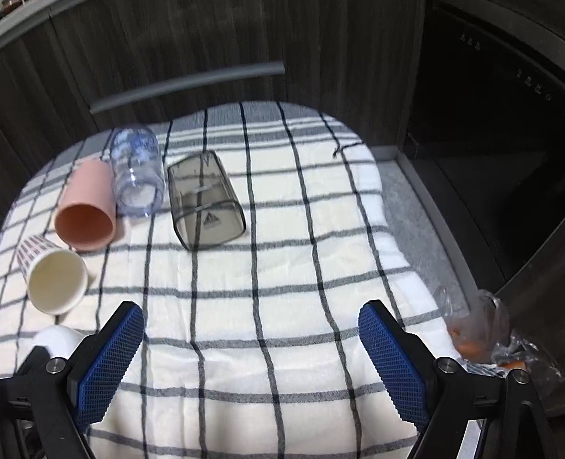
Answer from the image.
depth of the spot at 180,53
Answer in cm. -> approximately 64.4cm
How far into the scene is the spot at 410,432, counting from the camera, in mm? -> approximately 175mm
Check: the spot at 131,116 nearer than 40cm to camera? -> no
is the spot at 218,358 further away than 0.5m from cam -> no
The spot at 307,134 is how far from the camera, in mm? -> approximately 409mm
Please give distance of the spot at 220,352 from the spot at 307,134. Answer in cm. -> approximately 31.2cm
